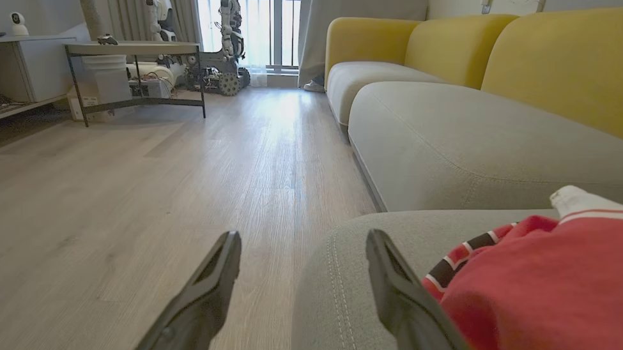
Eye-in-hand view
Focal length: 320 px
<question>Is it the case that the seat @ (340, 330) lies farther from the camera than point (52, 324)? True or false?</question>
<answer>False</answer>
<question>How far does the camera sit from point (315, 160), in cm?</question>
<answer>That's 148.8cm.</answer>
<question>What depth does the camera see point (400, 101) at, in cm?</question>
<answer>Estimated at 107.1cm.</answer>
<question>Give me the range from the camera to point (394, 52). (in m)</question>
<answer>Somewhere near 2.526m.</answer>
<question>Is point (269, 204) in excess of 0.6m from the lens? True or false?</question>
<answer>True</answer>
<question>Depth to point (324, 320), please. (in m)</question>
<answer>That's 0.281m.</answer>
